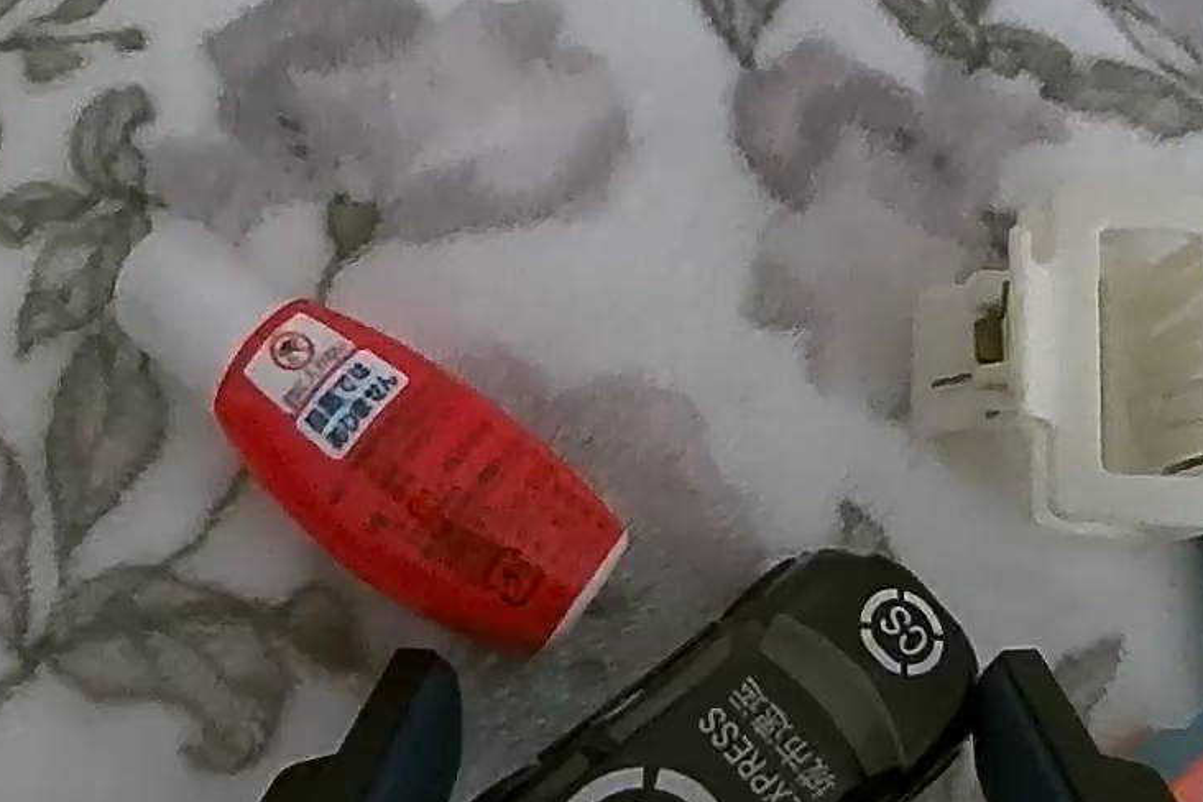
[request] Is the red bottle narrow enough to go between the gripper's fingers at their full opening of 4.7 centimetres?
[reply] Yes
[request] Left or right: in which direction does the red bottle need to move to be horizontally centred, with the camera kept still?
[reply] right
